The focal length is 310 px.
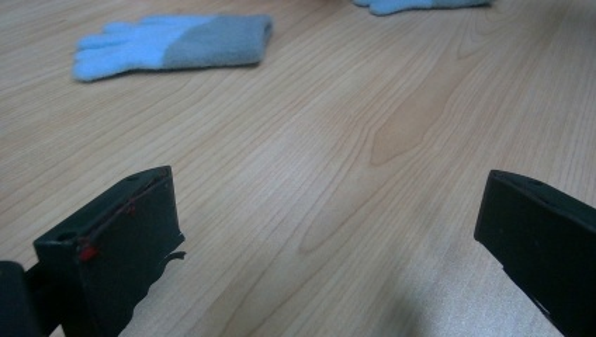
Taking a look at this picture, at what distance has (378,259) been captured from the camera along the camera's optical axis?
0.123 meters

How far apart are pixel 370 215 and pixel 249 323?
0.066 m

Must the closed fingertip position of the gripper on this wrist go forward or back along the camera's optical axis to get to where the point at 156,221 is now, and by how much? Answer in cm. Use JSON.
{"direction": "back", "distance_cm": 3.5}

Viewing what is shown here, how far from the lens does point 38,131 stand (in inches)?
6.62

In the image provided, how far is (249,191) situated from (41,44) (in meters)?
0.219

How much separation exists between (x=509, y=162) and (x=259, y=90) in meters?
0.146

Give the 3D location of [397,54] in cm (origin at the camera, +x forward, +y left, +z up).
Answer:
(22.2, -7.2, 8.4)

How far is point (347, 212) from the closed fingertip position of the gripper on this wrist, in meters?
0.029

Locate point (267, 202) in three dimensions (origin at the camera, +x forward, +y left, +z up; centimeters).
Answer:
(14.0, 1.4, -1.6)

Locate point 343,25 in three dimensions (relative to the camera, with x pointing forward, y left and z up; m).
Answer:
(0.250, -0.038, 0.118)

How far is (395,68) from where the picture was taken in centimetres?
21.1

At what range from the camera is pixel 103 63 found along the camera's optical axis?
0.648ft

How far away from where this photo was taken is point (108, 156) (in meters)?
0.157

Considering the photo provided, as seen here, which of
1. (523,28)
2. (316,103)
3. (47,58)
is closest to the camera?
(316,103)

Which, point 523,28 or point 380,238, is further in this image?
point 523,28

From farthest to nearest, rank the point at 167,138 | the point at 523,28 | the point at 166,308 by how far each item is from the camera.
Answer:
the point at 523,28 → the point at 167,138 → the point at 166,308

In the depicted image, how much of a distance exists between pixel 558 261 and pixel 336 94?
14.6 centimetres

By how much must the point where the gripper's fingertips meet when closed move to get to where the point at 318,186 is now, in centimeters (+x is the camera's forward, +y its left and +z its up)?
(3.2, 0.0, -0.1)

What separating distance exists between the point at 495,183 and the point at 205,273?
4.05 inches

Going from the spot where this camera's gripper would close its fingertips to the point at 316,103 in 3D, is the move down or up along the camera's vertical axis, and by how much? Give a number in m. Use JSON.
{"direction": "up", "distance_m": 0.047}

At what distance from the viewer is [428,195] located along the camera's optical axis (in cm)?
14.2

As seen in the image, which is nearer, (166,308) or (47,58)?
(166,308)

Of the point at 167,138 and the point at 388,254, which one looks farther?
the point at 167,138

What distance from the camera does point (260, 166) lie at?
153 millimetres

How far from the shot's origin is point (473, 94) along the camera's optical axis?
0.630ft

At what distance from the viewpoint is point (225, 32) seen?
21.3cm

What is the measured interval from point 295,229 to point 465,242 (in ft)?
0.235
